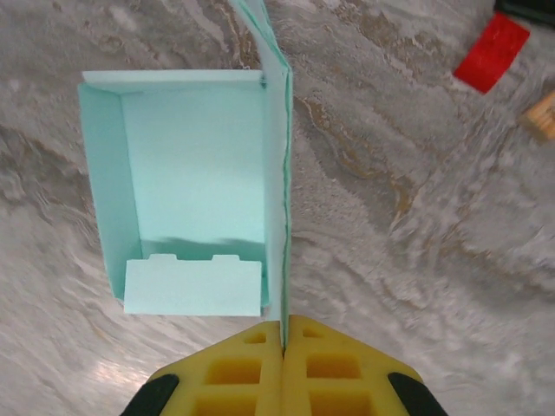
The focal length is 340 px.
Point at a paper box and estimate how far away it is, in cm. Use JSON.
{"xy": [187, 146], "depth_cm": 24.1}
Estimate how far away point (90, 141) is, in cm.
21.1
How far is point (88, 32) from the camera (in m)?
0.305
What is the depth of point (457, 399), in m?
0.259
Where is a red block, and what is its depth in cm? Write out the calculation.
Pixel: (492, 54)
Endpoints: (476, 42), (509, 66)
Apparent size = √((509 − 476)² + (66 − 42)²) = 41 px
Physical size ≈ 3.2 cm
Distance = focal length × physical size ÷ apparent size = 340 × 3.2 ÷ 41 = 26.5 cm
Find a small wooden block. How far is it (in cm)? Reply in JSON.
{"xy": [538, 119], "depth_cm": 26.6}
